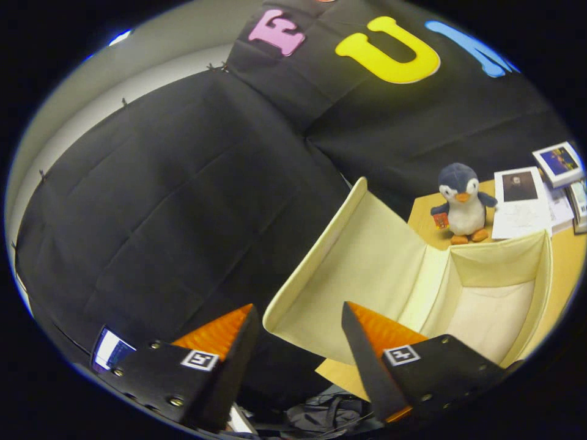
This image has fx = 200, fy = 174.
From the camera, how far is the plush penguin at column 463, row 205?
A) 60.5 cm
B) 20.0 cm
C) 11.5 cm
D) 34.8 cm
D)
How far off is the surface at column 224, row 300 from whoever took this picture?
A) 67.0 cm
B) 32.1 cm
A)
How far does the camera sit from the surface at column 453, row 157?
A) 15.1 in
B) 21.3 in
B)
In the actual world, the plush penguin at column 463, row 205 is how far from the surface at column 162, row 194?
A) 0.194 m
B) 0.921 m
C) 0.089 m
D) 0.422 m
B)
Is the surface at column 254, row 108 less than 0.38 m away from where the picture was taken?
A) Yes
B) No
B)
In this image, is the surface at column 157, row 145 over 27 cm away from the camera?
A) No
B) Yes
B)
